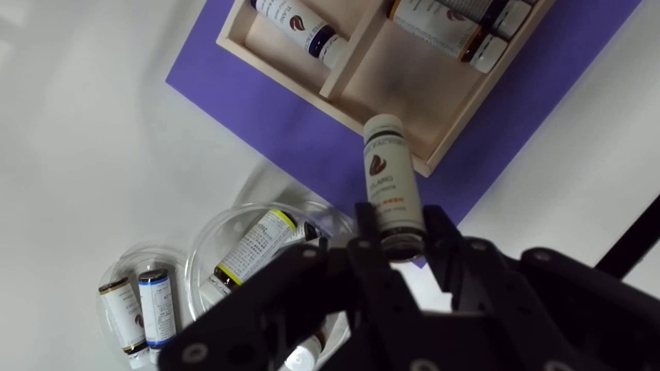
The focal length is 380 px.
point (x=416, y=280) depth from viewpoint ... 29 cm.
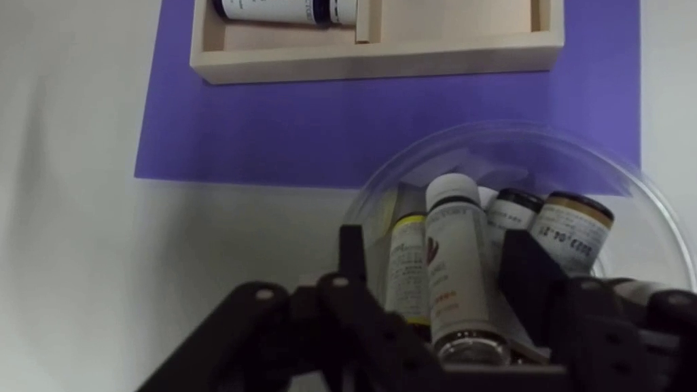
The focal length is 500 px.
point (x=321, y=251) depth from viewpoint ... 25 cm.
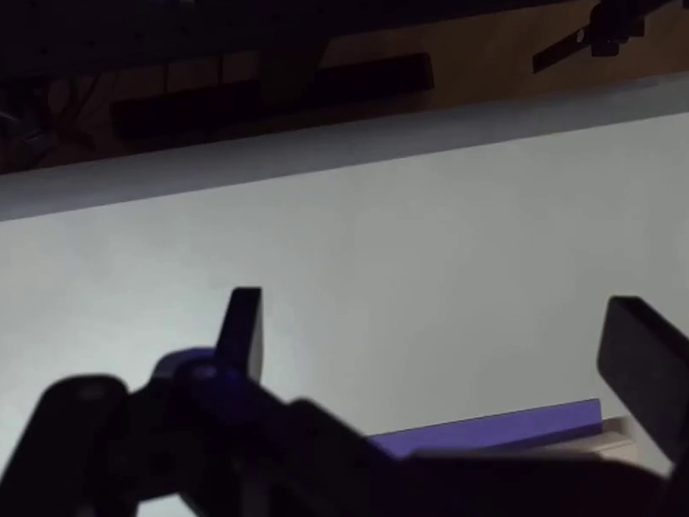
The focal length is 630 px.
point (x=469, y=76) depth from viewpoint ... 129 cm.
